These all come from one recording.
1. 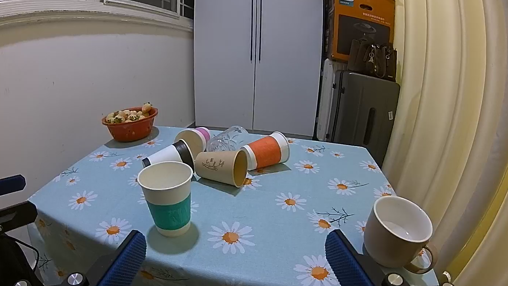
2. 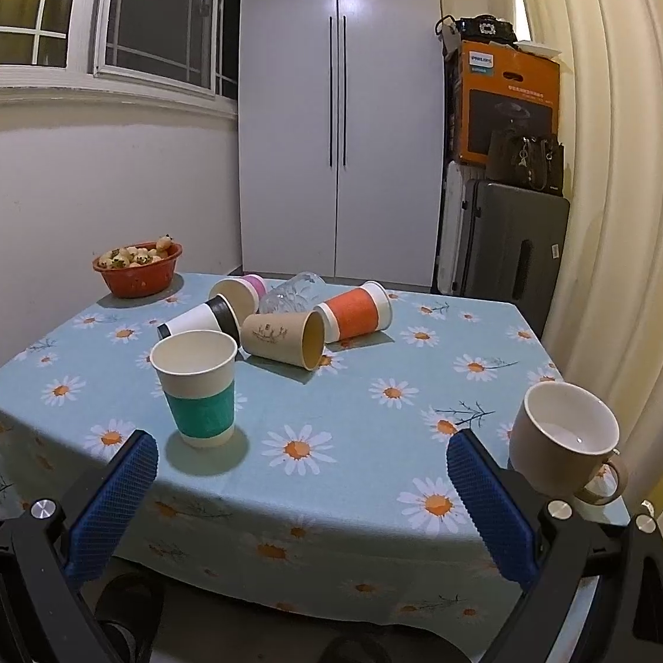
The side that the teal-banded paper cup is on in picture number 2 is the left.
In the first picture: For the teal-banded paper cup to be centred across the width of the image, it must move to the right.
